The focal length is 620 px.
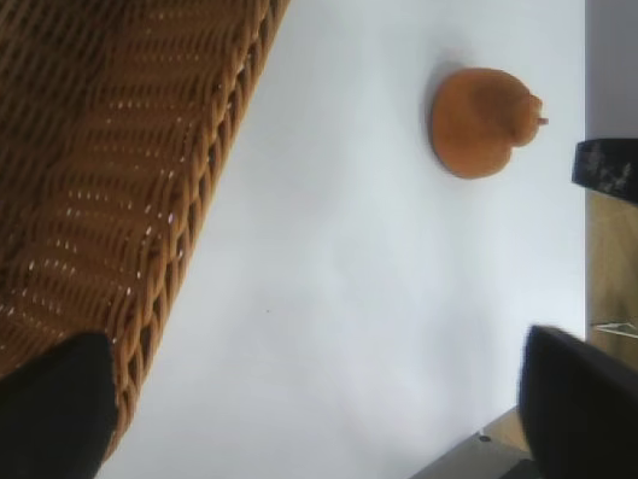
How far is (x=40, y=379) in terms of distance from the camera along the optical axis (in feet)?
0.317

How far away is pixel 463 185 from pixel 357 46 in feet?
0.541

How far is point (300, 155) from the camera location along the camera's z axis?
1.332ft

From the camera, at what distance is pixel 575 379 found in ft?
0.331

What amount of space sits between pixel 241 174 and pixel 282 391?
14.5 centimetres

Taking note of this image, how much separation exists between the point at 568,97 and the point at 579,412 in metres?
0.617

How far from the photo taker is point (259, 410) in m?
0.398

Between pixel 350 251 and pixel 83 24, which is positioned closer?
pixel 83 24

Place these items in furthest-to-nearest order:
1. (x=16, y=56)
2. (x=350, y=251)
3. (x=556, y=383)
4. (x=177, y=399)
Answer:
1. (x=350, y=251)
2. (x=177, y=399)
3. (x=16, y=56)
4. (x=556, y=383)

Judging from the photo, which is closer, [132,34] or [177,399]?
[132,34]

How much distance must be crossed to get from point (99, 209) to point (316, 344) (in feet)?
0.695

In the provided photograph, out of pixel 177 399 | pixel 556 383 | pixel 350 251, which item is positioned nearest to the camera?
pixel 556 383

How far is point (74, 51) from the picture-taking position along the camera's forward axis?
276 millimetres

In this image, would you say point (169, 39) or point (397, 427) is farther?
point (397, 427)

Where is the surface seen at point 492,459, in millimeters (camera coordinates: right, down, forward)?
(151, 191, 543)

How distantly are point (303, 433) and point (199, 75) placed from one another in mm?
269

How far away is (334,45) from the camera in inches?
16.47

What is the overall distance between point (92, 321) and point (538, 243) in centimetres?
50.2

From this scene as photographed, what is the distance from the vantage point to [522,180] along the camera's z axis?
0.599 m

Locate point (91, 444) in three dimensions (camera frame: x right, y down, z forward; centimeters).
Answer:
(-4.0, 3.6, 11.2)

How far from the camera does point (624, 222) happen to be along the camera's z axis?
9.206 feet

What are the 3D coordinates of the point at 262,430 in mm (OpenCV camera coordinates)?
(-36, 123, 401)

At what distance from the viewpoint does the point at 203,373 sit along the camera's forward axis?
366 millimetres
